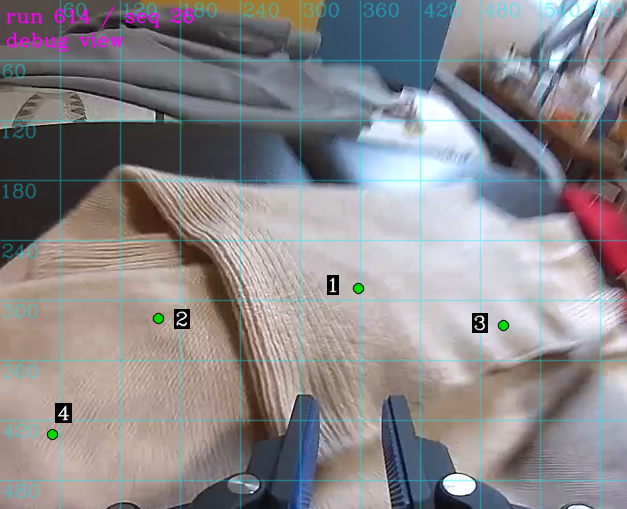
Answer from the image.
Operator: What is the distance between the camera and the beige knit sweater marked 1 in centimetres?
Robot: 18.7 cm
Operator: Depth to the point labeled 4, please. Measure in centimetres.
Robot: 10.6 cm
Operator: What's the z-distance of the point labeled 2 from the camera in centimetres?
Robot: 15.4 cm
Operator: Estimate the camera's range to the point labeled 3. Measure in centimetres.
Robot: 20.1 cm
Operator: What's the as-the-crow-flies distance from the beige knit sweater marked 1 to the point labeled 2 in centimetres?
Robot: 9.1 cm
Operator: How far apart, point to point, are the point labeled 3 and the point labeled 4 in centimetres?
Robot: 21.6 cm
